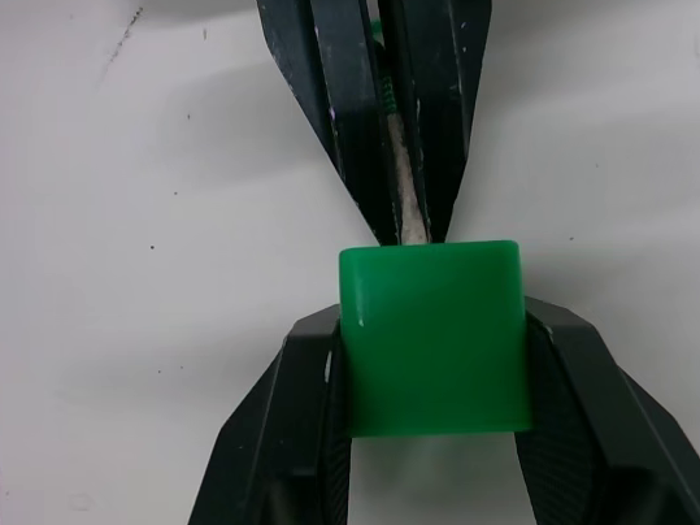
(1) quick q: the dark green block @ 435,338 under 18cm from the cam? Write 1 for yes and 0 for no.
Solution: 1
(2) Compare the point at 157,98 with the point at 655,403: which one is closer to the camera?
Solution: the point at 655,403
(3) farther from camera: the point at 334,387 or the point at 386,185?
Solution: the point at 386,185
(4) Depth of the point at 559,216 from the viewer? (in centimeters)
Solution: 10.4cm
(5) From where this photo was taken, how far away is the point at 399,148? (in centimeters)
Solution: 9.5cm
